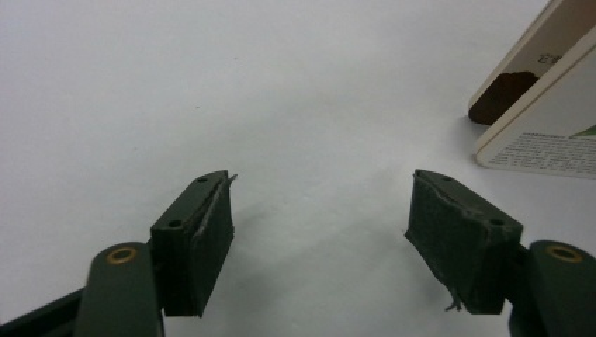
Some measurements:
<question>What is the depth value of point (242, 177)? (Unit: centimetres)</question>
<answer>12.4</answer>
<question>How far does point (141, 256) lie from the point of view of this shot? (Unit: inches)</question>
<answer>2.4</answer>
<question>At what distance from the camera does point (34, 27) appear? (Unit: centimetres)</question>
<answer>16.1</answer>
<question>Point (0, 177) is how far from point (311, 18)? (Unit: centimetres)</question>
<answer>16.4</answer>
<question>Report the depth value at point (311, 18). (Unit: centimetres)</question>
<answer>17.6</answer>
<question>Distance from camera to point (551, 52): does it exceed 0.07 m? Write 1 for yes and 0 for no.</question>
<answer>1</answer>
